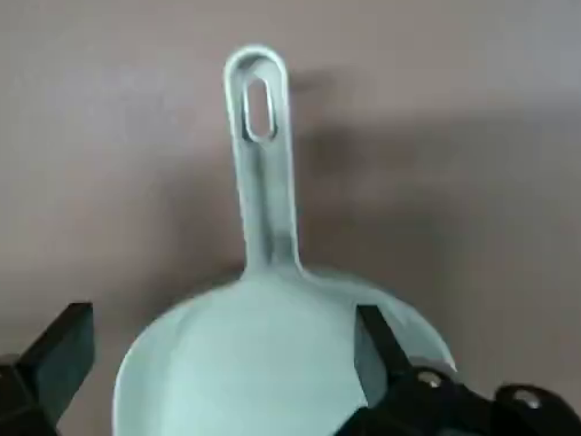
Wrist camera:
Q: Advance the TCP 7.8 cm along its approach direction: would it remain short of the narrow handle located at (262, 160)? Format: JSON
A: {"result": true}
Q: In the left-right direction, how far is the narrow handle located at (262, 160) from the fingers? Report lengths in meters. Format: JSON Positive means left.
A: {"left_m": -0.014}
